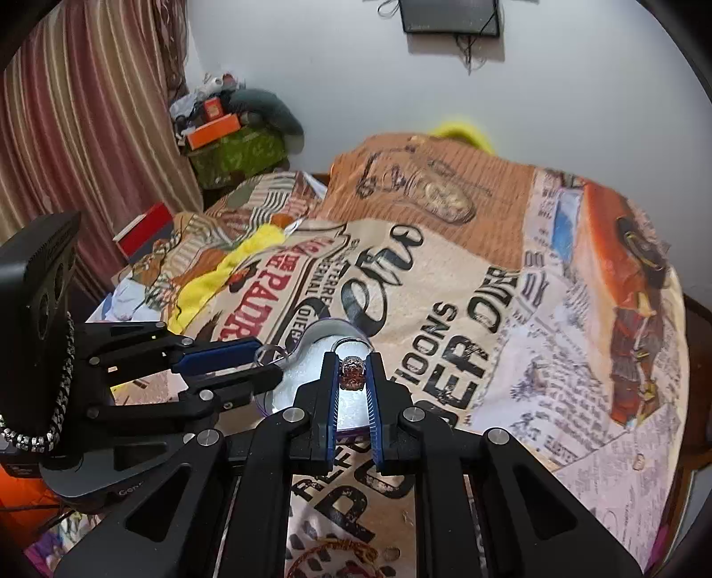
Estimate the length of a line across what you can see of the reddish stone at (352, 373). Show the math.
Actual size ~ 1.6 cm
Edges: (351, 391), (353, 356)
Size in the image = sqrt((353 - 351)**2 + (391 - 356)**2) = 35 px
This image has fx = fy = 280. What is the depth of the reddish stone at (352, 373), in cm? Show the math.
Depth = focal length * actual size / size in the image = 280 * 1.6 / 35 = 12.8 cm
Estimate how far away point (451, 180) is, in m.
0.474
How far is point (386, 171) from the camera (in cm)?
45.8
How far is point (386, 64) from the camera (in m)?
0.912
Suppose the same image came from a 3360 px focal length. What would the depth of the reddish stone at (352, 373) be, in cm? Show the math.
Depth = focal length * actual size / size in the image = 3360 * 1.6 / 35 = 153.6 cm
